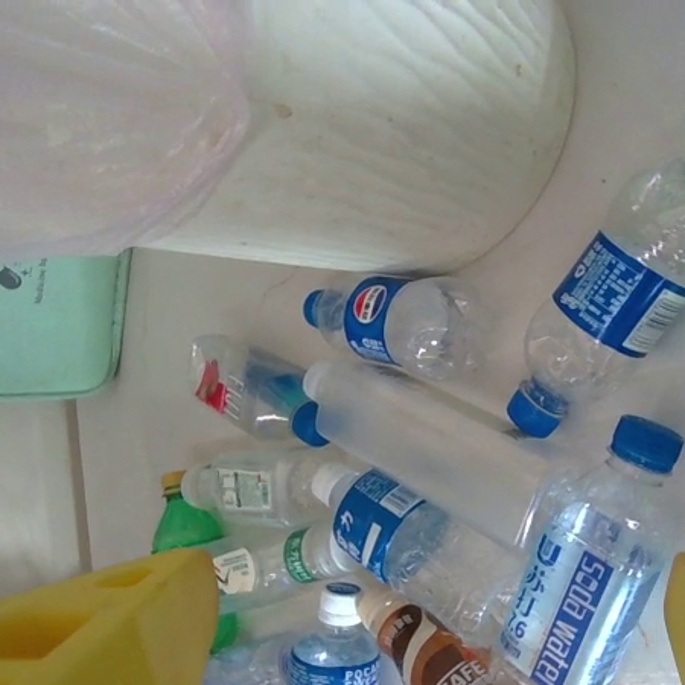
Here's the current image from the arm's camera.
<question>Alignment to the bin at pixel [408, 137], two components please: lateral and vertical. [metres] Round it. Answer in JSON. Positive means right and up.</question>
<answer>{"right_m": -0.01, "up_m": 0.04}</answer>
<question>please estimate depth for the bin at pixel [408, 137]
[metres] Round it. Answer in JSON.</question>
<answer>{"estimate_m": 0.26}</answer>
